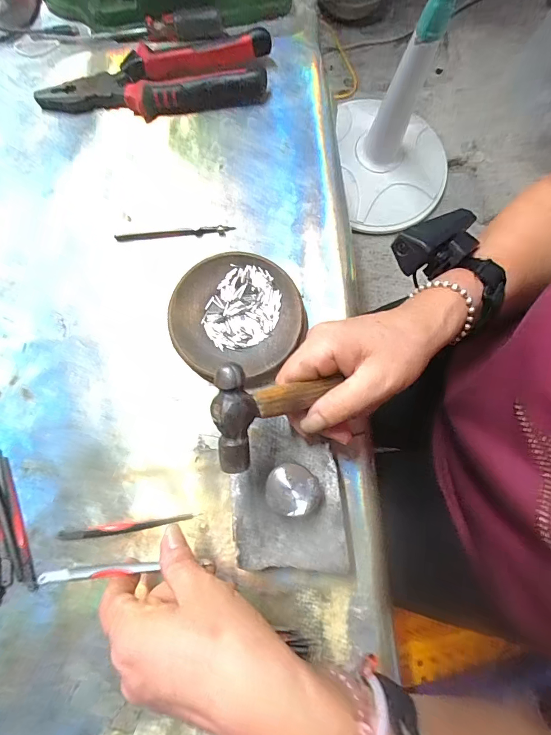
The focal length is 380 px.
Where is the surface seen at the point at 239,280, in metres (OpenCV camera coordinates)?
(-0.032, -0.078, 0.337)

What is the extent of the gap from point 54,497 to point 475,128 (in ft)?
4.03

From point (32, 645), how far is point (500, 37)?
60.69 inches

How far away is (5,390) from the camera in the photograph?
317 millimetres

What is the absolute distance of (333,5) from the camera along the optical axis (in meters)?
1.04

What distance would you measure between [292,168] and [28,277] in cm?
26.5

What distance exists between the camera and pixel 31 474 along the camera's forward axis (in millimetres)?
306

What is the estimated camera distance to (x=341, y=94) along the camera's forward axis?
1022mm

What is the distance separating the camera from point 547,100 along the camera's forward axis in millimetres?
860

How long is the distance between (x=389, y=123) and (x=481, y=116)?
10.91 inches

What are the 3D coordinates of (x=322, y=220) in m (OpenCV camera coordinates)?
(0.044, -0.140, 0.358)

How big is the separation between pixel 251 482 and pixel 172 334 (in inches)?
5.41

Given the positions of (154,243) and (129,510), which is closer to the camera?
(129,510)

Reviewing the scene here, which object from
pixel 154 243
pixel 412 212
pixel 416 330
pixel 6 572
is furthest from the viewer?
pixel 412 212

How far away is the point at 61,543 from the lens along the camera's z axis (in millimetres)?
296

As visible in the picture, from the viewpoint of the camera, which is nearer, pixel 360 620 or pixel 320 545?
pixel 320 545

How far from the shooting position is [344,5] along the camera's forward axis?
1.03 meters

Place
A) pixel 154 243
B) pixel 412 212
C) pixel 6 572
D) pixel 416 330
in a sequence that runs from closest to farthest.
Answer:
pixel 416 330 < pixel 6 572 < pixel 154 243 < pixel 412 212

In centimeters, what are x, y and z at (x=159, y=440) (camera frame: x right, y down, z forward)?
(-9.7, 6.1, 31.5)

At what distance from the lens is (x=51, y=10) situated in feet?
1.34

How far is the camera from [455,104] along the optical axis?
101.3 centimetres

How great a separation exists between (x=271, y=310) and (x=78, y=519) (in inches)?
9.09

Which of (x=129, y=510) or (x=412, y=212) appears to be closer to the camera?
(x=129, y=510)
